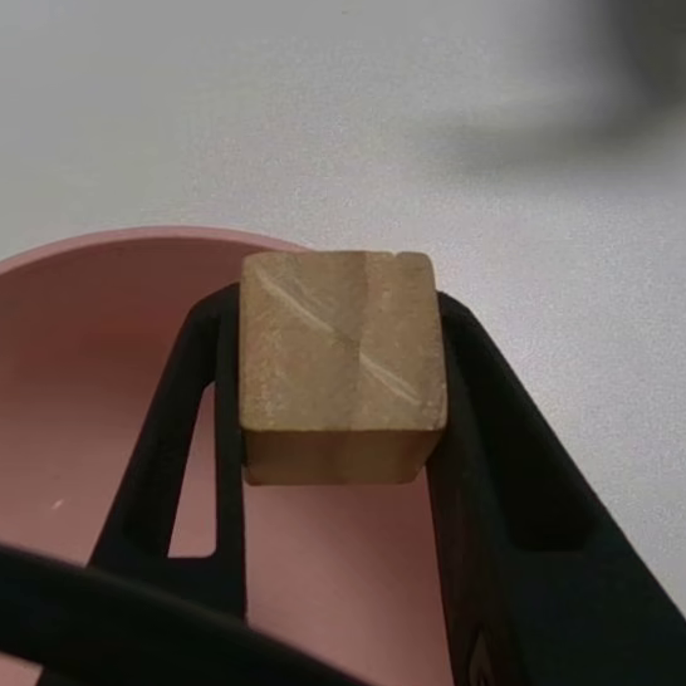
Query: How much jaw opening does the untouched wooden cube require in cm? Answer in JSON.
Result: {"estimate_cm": 3.1}
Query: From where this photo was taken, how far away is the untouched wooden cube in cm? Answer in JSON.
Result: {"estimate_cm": 12.6}
